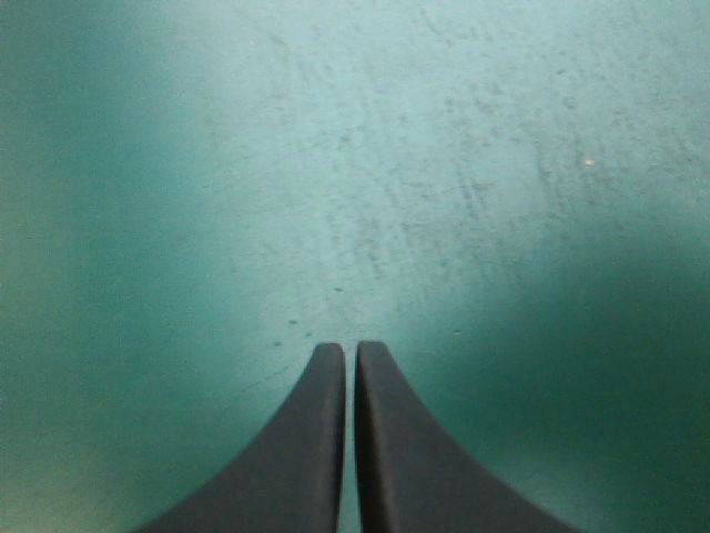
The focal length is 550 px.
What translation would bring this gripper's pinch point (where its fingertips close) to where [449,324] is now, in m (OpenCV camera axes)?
(0.053, 0.015, 0.179)

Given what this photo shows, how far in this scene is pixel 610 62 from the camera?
1.174 ft

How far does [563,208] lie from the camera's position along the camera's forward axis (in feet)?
1.085

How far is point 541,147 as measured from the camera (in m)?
0.341

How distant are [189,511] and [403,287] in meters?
0.248

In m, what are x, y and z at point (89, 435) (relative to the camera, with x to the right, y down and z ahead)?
(-0.125, 0.094, 0.266)

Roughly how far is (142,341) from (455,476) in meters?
0.247

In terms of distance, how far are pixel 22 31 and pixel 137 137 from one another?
0.346 feet

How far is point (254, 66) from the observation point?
1.142ft

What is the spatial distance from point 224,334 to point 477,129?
19.5cm

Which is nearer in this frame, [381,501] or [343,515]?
[381,501]

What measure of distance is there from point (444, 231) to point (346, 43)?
0.141m

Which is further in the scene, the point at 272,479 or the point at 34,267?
the point at 34,267

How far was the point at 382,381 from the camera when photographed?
0.097 meters

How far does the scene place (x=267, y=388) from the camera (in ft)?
0.922

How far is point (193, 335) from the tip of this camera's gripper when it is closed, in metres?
0.188

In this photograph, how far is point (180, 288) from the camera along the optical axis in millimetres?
295

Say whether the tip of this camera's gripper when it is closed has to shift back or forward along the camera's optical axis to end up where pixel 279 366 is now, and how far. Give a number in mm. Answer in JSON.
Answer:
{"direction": "forward", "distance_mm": 165}

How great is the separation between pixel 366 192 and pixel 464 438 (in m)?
0.144

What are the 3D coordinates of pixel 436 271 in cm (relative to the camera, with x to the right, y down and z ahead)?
(4.9, 1.8, 31.0)

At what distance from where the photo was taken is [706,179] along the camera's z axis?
344 millimetres

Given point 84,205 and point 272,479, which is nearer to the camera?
point 272,479

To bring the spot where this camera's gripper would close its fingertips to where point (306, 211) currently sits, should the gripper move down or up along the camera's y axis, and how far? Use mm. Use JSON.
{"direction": "up", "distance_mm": 48}

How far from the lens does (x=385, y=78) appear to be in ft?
1.153

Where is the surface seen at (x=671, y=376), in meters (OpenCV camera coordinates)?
(0.172, 0.074, 0.298)
